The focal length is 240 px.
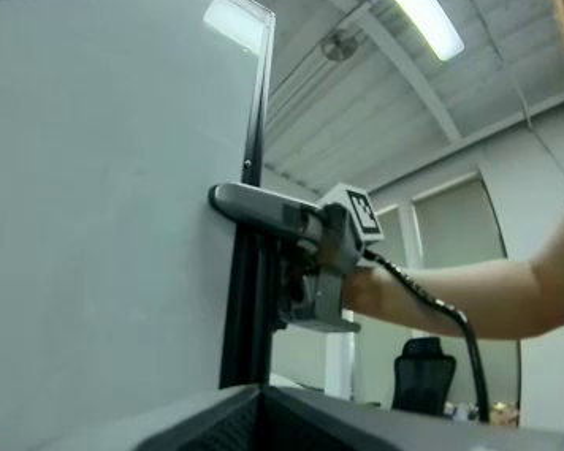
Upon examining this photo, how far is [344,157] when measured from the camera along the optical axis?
2.300 m

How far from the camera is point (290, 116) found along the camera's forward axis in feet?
6.228

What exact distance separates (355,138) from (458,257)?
4.424 ft

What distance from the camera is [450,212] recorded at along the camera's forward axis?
6.625 ft

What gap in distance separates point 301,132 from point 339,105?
15.43 inches

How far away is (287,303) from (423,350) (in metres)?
1.680

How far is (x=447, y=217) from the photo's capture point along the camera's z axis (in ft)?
6.657

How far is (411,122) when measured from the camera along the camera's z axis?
188.0 centimetres

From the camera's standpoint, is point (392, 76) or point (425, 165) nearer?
point (392, 76)

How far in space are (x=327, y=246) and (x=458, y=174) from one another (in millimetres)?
2359

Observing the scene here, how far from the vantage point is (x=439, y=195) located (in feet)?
6.980

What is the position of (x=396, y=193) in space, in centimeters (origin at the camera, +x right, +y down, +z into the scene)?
(114.0, -33.5, 234.4)

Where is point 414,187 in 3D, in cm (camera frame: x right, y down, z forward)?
(126.8, -39.1, 223.0)

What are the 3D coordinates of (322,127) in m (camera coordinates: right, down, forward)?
(0.344, -0.823, 1.997)

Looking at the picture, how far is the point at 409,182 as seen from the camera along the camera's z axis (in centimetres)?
227.9

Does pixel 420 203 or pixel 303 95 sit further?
pixel 420 203

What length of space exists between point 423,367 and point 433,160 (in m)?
1.725

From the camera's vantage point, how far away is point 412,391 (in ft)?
4.117

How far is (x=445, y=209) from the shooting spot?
2.053 meters

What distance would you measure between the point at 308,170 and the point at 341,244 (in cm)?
234.0
